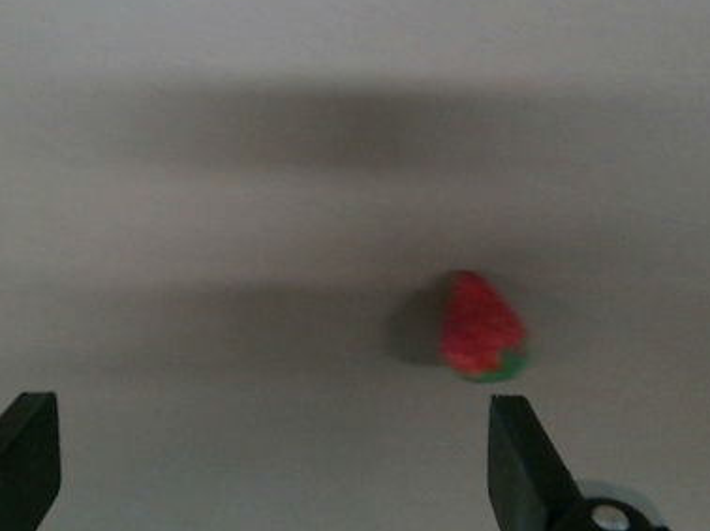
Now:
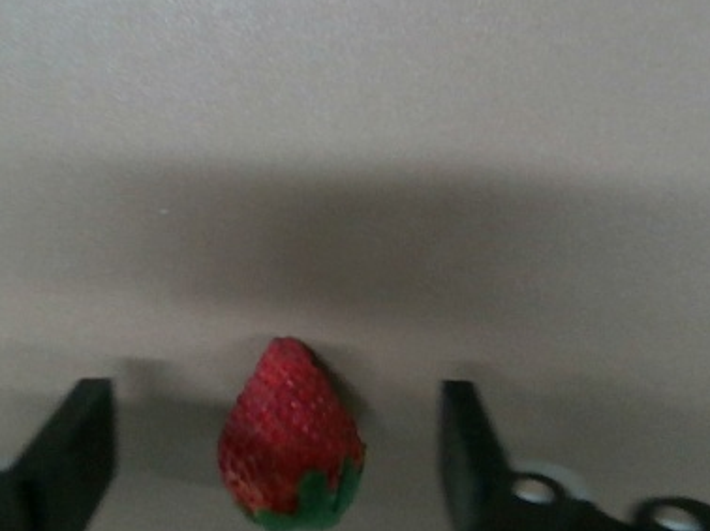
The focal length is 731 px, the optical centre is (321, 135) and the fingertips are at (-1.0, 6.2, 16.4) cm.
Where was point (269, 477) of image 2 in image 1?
[480, 353]
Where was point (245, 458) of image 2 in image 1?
[462, 344]
